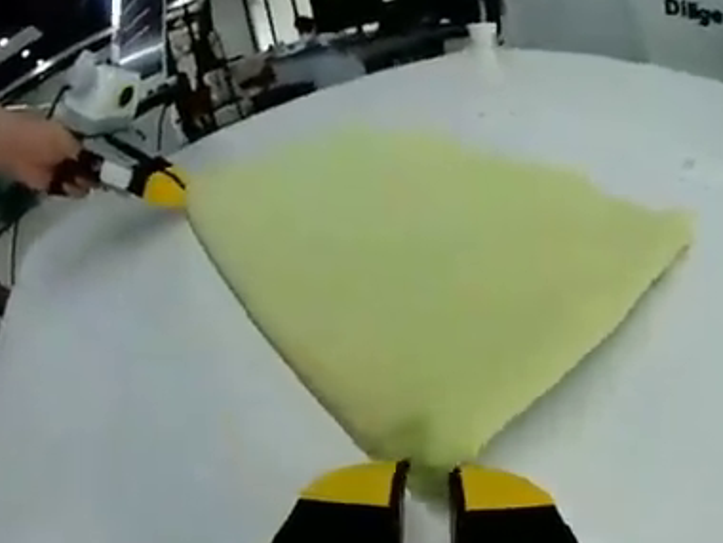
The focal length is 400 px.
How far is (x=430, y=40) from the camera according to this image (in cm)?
214.2

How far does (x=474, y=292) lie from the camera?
17.4cm

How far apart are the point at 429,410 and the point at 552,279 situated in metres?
0.085

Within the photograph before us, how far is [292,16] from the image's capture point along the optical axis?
510.7 centimetres

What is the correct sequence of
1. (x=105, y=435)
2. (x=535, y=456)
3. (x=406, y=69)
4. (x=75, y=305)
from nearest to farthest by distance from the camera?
(x=535, y=456) < (x=105, y=435) < (x=75, y=305) < (x=406, y=69)

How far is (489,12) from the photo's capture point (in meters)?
2.150

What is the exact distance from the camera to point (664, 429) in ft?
0.345

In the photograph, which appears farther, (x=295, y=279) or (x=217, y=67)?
(x=217, y=67)

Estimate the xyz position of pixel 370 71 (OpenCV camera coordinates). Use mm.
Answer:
(19, -1136, 2100)

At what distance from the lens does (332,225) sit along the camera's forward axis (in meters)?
0.261

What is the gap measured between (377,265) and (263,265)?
0.080 metres

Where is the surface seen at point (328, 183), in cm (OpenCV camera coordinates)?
(-2.8, -7.1, 32.3)

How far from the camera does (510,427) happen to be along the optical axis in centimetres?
12.9

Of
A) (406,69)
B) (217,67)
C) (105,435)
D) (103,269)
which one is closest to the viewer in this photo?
(105,435)

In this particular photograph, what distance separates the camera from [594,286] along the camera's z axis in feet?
0.512

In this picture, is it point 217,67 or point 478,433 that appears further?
point 217,67

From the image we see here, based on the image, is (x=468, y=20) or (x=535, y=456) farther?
(x=468, y=20)

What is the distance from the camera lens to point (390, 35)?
2.166 meters

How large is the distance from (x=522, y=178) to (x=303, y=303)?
16.7cm

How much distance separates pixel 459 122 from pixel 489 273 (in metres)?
0.285

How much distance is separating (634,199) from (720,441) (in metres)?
0.182

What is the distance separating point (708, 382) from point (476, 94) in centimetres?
49.1

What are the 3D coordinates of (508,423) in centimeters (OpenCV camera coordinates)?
(5.2, 5.5, 13.1)
